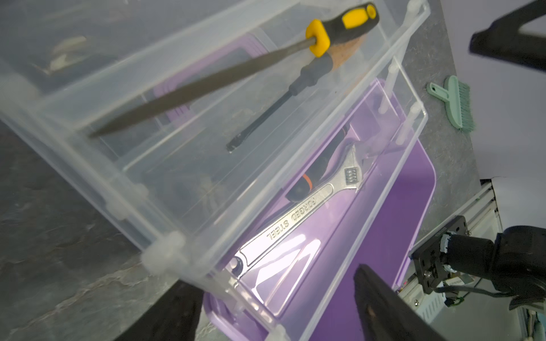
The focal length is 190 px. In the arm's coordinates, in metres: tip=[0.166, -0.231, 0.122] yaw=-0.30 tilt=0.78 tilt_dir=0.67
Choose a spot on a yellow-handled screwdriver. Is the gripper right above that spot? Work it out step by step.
Yellow-handled screwdriver: pixel (357, 20)
Spot straight below the gripper: (220, 237)
Offset right in the image ~ 0.048 m
Offset up in the image ~ 0.139 m
Image right, in the arm's axes = (cos(yaw), sin(yaw)) = (cos(-0.30), sin(-0.30)) = (0.955, -0.296)
Image up, in the arm's axes = (-sin(yaw), cos(yaw)) = (0.296, 0.955)
Move = offset right * image right + offset up * image up = 0.048 * (0.955, -0.296) + 0.139 * (0.296, 0.955) = (0.087, 0.119) m
Target = tip + move = (0.166, -0.231) + (0.087, 0.119) = (0.253, -0.112) m
Distance to move = sqrt(0.087**2 + 0.119**2) = 0.147 m
Lined up (within 0.02 m)? 0.147 >= 0.02, so no
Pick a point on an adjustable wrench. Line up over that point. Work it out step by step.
Adjustable wrench: pixel (347, 178)
Spot straight below the gripper: (220, 237)
Offset right in the image ~ 0.178 m
Offset up in the image ~ 0.062 m
Image right, in the arm's axes = (cos(yaw), sin(yaw)) = (cos(-0.30), sin(-0.30)) = (0.955, -0.296)
Image up, in the arm's axes = (-sin(yaw), cos(yaw)) = (0.296, 0.955)
Move = offset right * image right + offset up * image up = 0.178 * (0.955, -0.296) + 0.062 * (0.296, 0.955) = (0.188, 0.007) m
Target = tip + move = (0.166, -0.231) + (0.188, 0.007) = (0.354, -0.224) m
Distance to move = sqrt(0.188**2 + 0.007**2) = 0.188 m
Lined up to begin with (within 0.02 m)? 0.188 >= 0.02, so no
